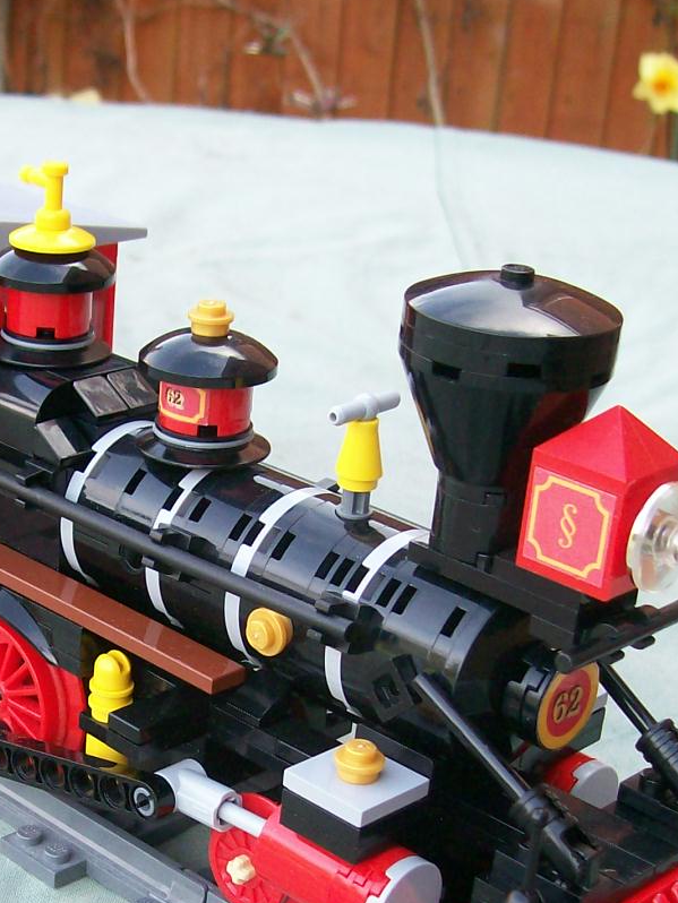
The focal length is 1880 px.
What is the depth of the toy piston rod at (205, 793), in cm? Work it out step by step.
Edge pixels: (163, 768), (258, 836)
Physical size ≈ 1.9 cm
Apparent size = √((258 − 163)² + (836 − 768)²) = 117 px
Depth = focal length × physical size / apparent size = 1880 × 1.9 / 117 = 30.5 cm
